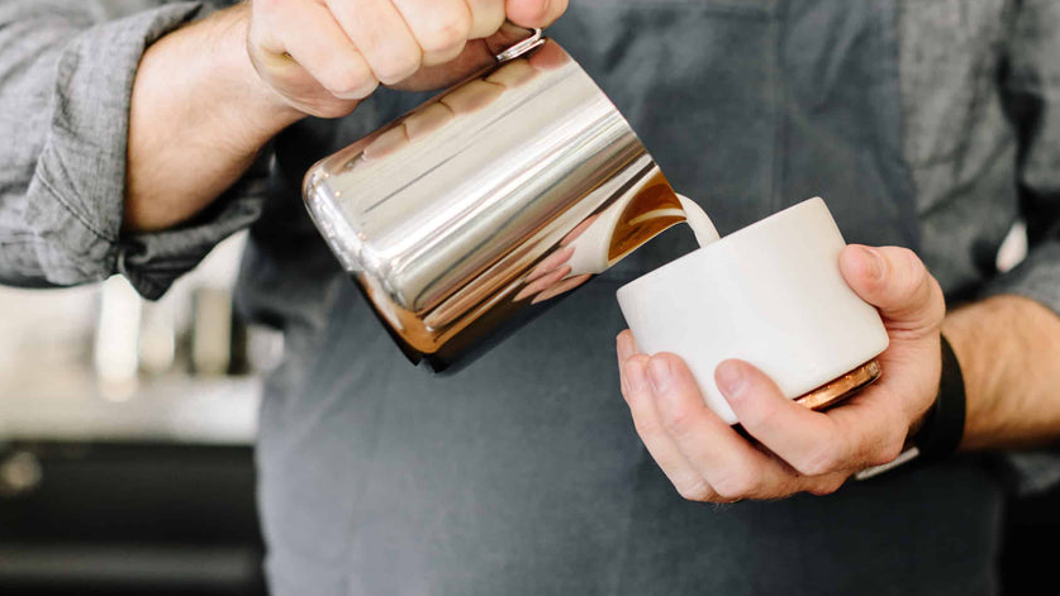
Q: I'd like to know the width of the stainless steel milk pitcher.
A. 81 millimetres
B. 171 millimetres
A: A.
Q: Grasp planning: width of the white ceramic cup @ column 757, row 306?
A. 85 millimetres
B. 180 millimetres
C. 124 millimetres
D. 261 millimetres
A: A.
Q: Can you tell me whether the stainless steel milk pitcher or the black wristband is closer to the camera?
A. the black wristband
B. the stainless steel milk pitcher
A: B.
Q: what depth is the white ceramic cup @ column 757, row 306 at
A. 858 millimetres
B. 464 millimetres
A: B.
